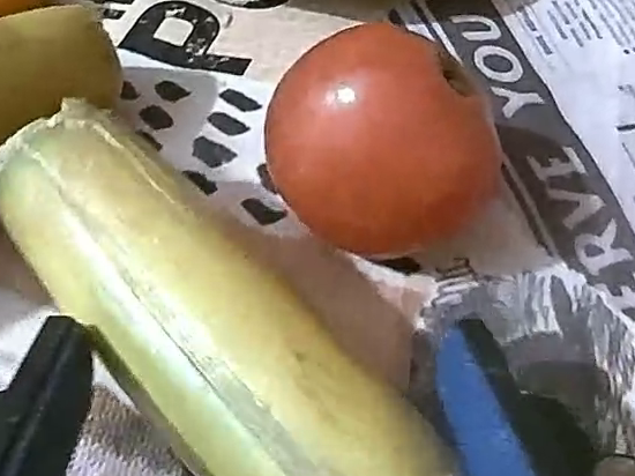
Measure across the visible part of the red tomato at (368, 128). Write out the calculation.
Actual span ~ 4.9 cm
Edge pixels: (309, 49), (452, 241)
Apparent span = sqrt((452 - 309)**2 + (241 - 49)**2) = 239 px
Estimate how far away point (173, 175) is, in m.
0.136
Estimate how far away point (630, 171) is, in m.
0.178
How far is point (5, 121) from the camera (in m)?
0.155
